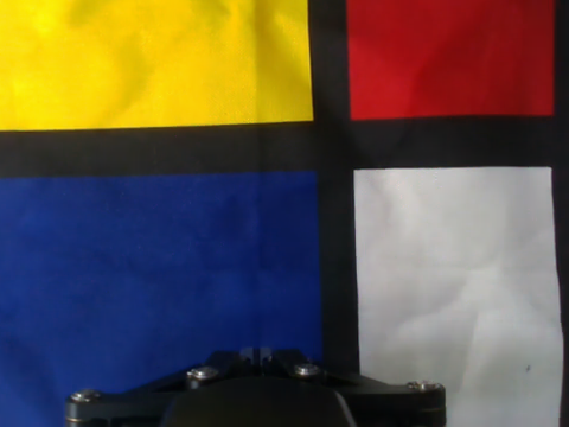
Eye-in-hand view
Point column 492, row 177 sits 28.8 centimeters from the camera.
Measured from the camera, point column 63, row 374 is 30.5 centimeters away.
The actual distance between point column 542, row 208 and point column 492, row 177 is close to 3.1 centimeters.
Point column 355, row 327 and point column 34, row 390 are 18.7 centimeters apart.
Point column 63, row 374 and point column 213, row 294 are 9.9 centimeters apart.
